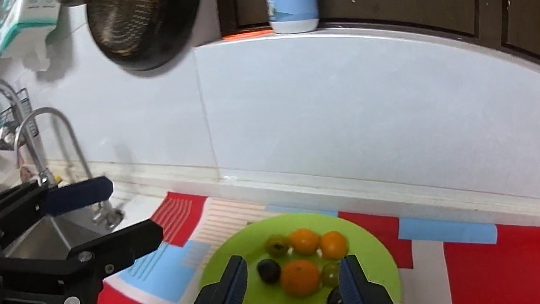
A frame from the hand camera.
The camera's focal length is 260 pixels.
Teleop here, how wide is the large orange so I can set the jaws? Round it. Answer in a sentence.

Measured across, the large orange comes to 4 centimetres.

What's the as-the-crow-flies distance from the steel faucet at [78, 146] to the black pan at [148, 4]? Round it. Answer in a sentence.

The black pan lies at a distance from the steel faucet of about 26 centimetres.

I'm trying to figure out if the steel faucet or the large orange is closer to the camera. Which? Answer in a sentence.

Between the steel faucet and the large orange, the one more in the foreground is the large orange.

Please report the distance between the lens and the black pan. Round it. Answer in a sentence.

The black pan sits 22 centimetres from the camera.

